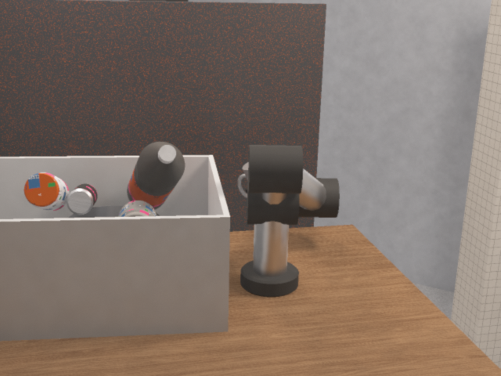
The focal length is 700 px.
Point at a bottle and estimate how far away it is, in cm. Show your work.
Position in the image: (156, 174)
Edges: (135, 166), (176, 183)
Span in the image = √((176 − 135)² + (183 − 166)²) = 44 px
Physical span ≈ 8.0 cm
Depth = focal length × physical span / span in the image = 700 × 8.0 / 44 = 127.3 cm
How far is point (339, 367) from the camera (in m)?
1.149
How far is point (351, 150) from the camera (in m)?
3.578
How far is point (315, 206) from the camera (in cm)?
153.4
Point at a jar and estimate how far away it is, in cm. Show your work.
Position in the image: (46, 191)
Edges: (25, 185), (67, 197)
Span in the image = √((67 − 25)² + (197 − 185)²) = 44 px
Physical span ≈ 8.6 cm
Depth = focal length × physical span / span in the image = 700 × 8.6 / 44 = 136.8 cm
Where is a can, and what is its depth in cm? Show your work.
Position in the image: (81, 199)
Edges: (73, 190), (91, 208)
Span in the image = √((91 − 73)² + (208 − 190)²) = 25 px
Physical span ≈ 5.0 cm
Depth = focal length × physical span / span in the image = 700 × 5.0 / 25 = 140.0 cm
